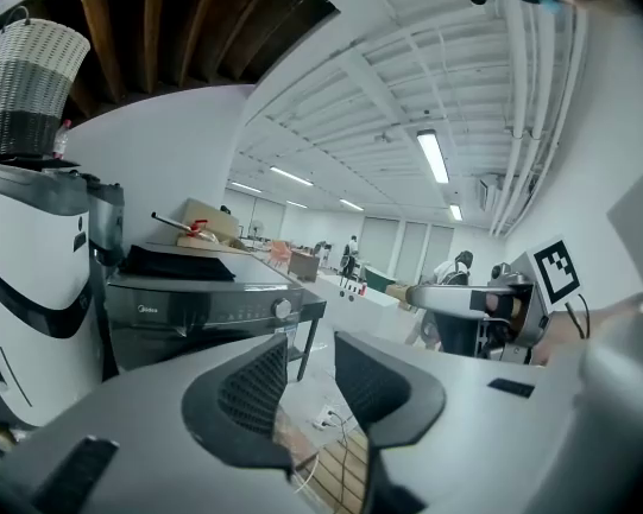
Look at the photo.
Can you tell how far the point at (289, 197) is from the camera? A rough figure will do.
18 ft
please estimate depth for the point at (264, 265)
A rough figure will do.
3 ft
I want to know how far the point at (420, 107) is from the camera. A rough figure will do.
5 ft
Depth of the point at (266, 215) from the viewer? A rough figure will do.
20 ft
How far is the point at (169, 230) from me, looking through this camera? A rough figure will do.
4 ft
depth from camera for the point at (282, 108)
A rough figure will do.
6 ft
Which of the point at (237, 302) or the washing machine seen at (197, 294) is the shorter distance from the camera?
the washing machine seen at (197, 294)
